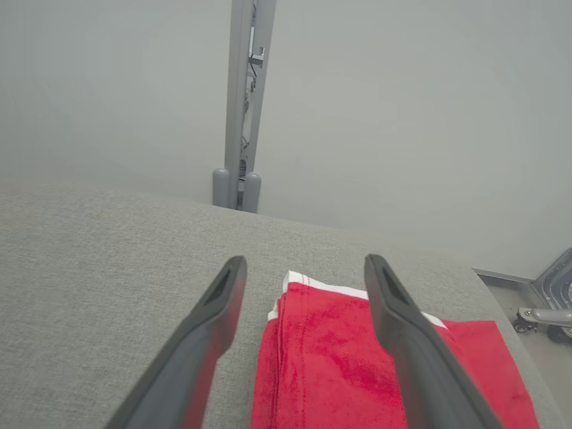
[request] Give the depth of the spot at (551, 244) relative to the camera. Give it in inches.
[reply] Approximately 31.5in.
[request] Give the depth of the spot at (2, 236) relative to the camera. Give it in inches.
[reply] Approximately 10.9in.
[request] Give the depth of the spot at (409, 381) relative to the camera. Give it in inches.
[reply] Approximately 2.7in.
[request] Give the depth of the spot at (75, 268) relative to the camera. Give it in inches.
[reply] Approximately 10.3in.
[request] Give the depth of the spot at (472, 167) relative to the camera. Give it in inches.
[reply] Approximately 26.0in.
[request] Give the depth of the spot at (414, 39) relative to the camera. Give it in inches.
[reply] Approximately 19.8in.
